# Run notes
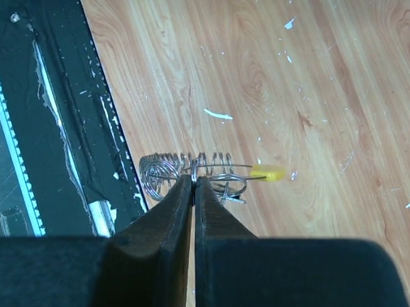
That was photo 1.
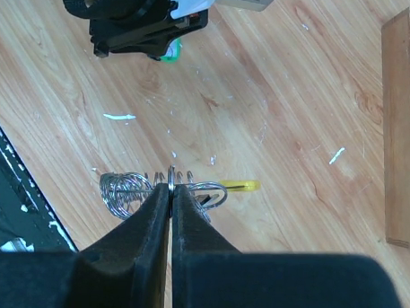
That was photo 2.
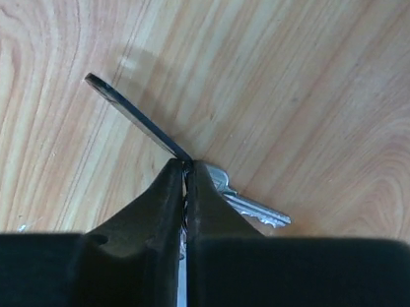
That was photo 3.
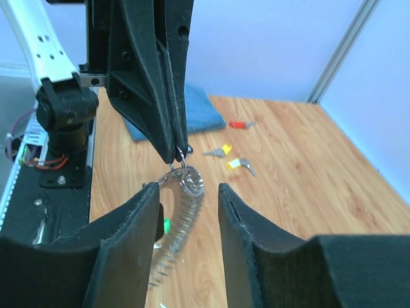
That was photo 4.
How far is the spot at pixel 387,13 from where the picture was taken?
The spot at pixel 387,13 sits about 28.9 in away.
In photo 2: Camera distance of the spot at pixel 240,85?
It's roughly 15.7 in from the lens.
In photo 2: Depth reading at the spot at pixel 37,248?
It's about 13.7 in away.
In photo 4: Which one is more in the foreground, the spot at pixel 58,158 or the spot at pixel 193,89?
Pretty sure it's the spot at pixel 58,158.
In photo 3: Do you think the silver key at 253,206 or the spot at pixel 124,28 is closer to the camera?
Looks like the spot at pixel 124,28.
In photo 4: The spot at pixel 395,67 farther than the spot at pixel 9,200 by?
11.7 in, approximately.
